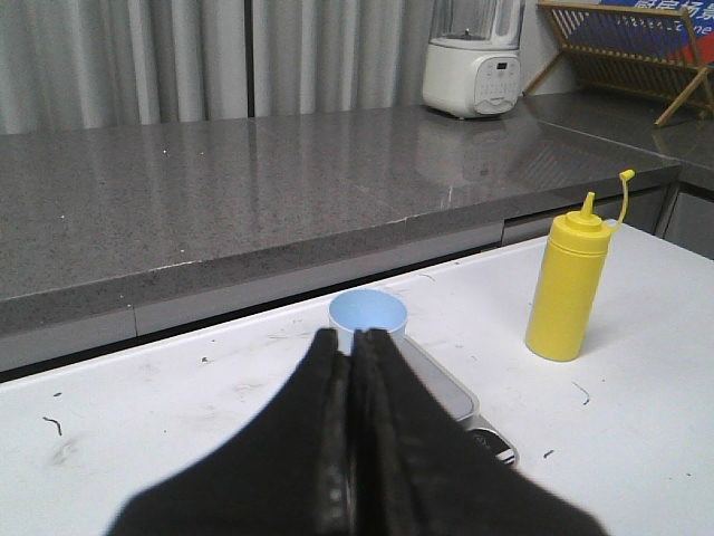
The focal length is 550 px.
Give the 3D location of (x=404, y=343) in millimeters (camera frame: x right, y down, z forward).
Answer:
(52, 111, 608)

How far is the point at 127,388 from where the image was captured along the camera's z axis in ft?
1.89

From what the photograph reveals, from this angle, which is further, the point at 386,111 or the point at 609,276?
the point at 386,111

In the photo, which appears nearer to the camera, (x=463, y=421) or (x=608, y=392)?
(x=463, y=421)

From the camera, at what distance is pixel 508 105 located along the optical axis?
1352mm

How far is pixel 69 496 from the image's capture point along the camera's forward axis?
0.46m

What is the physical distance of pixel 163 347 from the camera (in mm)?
640

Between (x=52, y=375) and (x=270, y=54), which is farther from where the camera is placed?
(x=270, y=54)

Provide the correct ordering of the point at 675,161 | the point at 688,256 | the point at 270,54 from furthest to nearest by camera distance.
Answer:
the point at 270,54 → the point at 675,161 → the point at 688,256

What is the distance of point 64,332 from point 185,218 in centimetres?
21.3

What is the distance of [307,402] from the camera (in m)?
0.09

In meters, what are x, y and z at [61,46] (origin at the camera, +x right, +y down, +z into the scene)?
(-0.554, -0.368, 1.033)

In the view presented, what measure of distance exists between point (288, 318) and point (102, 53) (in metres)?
0.72

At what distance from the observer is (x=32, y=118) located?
41.47 inches

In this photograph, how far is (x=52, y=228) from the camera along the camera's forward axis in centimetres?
68.9

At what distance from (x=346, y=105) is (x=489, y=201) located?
0.64m

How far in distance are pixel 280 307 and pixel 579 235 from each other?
379mm

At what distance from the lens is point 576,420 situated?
0.57 meters

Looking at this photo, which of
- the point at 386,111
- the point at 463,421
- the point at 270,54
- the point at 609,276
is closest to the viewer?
the point at 463,421

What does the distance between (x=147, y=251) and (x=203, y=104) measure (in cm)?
66.5

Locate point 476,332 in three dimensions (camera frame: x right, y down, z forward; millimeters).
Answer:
(152, 114, 699)

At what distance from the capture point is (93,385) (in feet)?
1.90

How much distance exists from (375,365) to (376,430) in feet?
0.06
